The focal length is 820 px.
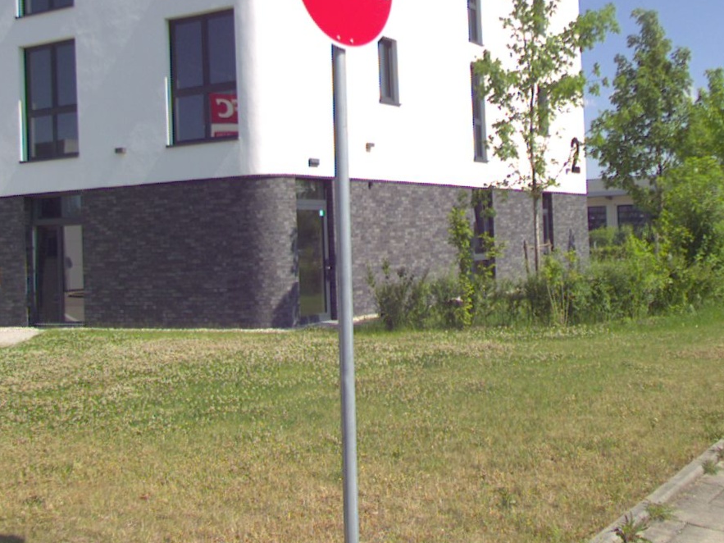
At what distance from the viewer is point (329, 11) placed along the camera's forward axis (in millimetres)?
3210

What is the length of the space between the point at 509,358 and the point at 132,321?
9881 millimetres

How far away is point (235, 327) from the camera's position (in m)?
15.7

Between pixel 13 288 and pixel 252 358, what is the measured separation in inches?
385

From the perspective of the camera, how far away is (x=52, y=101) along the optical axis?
17.9 meters

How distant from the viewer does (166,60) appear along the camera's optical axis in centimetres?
1639

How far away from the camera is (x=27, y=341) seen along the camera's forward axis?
16.1m

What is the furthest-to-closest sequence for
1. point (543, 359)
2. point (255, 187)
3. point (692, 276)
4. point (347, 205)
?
point (347, 205) → point (255, 187) → point (692, 276) → point (543, 359)

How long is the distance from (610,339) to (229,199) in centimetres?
791

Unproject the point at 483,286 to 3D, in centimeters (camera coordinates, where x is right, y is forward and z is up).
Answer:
(192, 1299, -23)

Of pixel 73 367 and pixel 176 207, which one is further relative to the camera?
pixel 176 207

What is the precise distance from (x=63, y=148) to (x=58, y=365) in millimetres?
8066

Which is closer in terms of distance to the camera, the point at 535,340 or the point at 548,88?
the point at 535,340

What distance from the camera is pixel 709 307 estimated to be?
48.2 feet

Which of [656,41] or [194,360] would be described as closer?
[194,360]

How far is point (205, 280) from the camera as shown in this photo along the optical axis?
1605cm

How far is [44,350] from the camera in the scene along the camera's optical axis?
13.8m

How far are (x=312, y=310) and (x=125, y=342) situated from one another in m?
6.12

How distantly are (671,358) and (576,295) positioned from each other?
3.35m

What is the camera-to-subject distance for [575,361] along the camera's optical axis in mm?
9059

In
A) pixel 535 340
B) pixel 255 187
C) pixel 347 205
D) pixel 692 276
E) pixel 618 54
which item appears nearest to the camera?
pixel 535 340

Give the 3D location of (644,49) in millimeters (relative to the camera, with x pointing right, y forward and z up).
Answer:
(6743, 19155, 5131)

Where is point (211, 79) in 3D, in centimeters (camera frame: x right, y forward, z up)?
(-305, 1640, 379)
